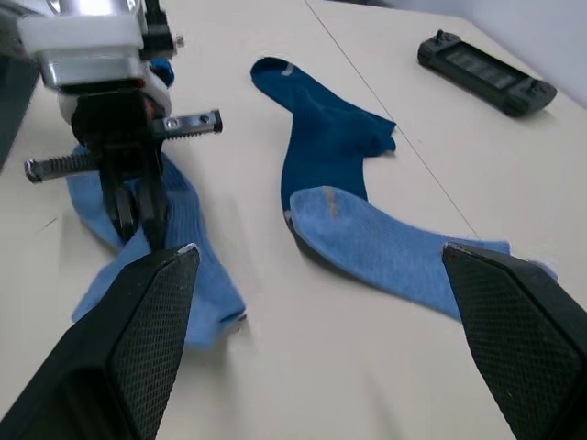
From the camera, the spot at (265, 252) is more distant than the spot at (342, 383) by 5 centimeters.
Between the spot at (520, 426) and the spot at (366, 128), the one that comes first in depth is the spot at (520, 426).
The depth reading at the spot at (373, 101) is 47 centimeters.
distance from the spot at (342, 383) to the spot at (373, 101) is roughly 37 centimeters
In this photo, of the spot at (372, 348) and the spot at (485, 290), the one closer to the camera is the spot at (485, 290).
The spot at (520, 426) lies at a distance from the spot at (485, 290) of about 3 centimeters.
